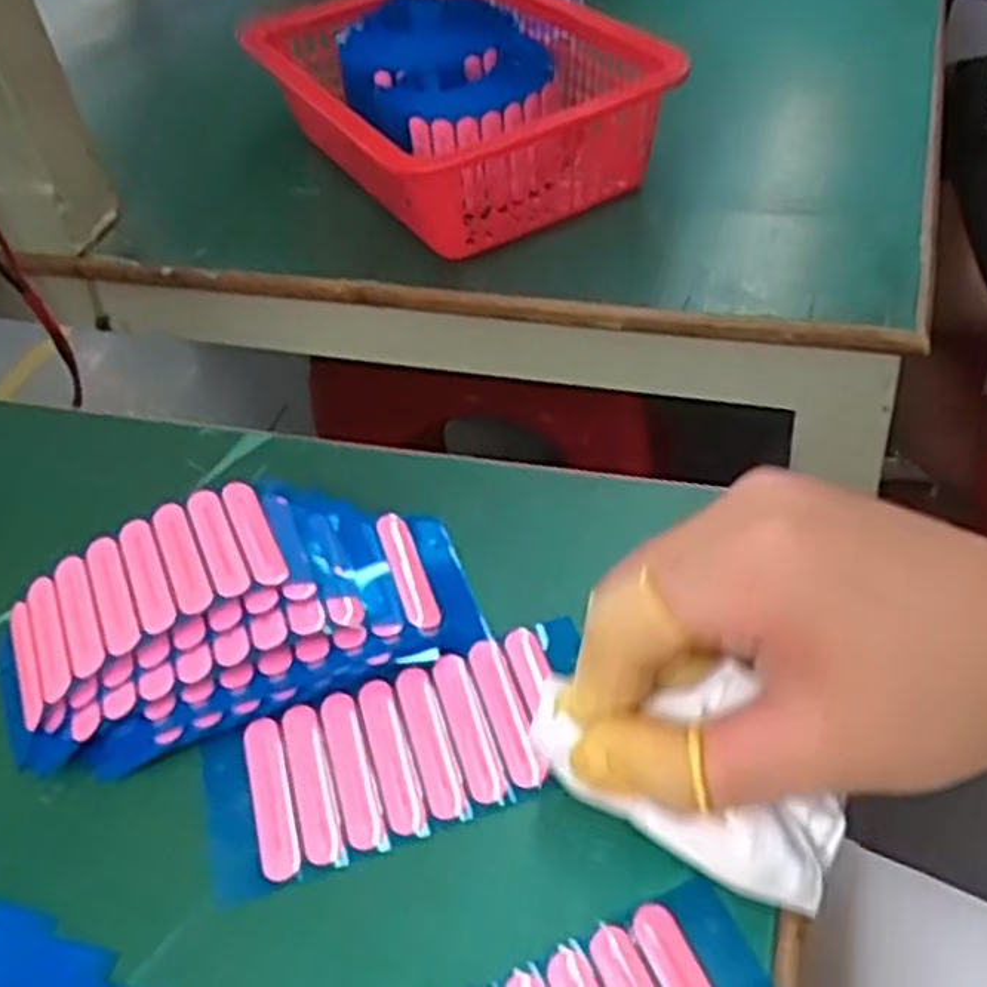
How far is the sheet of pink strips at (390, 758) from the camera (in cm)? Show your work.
Opposite edges: (204, 791), (576, 658)
Real span ≈ 11.5 cm
Apparent span = √((576 - 204)² + (791 - 658)²) = 395 px
Focal length ≈ 1050 px
Depth = focal length × real span / apparent span = 1050 × 11.5 / 395 = 30.6 cm
